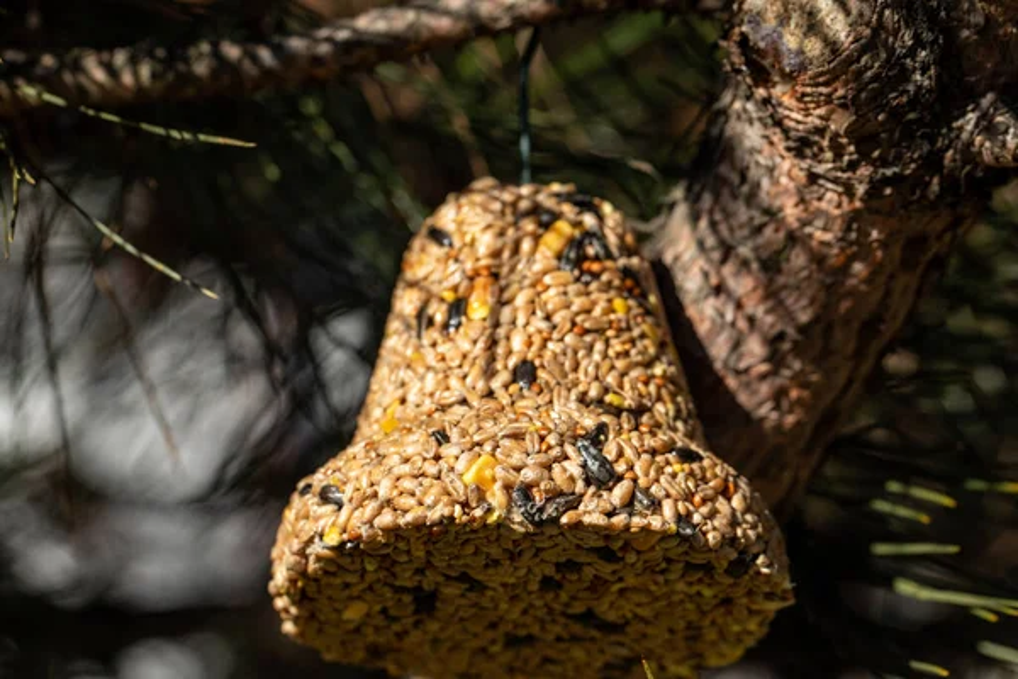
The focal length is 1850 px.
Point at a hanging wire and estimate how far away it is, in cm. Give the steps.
Location: (526, 106)
Opposite edges: (523, 182), (535, 26)
Size in the image = √((535 - 523)² + (182 - 26)²) = 156 px
True size ≈ 3.7 cm
Depth = focal length · true size / size in the image = 1850 · 3.7 / 156 = 43.9 cm
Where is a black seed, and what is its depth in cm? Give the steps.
Location: (596, 455)
Opposite edges: (591, 430), (603, 486)
Size in the image = √((603 - 591)² + (486 - 430)²) = 57 px
True size ≈ 1.1 cm
Depth = focal length · true size / size in the image = 1850 · 1.1 / 57 = 35.7 cm
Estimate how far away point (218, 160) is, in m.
0.488
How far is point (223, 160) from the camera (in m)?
0.489
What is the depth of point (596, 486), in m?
0.357
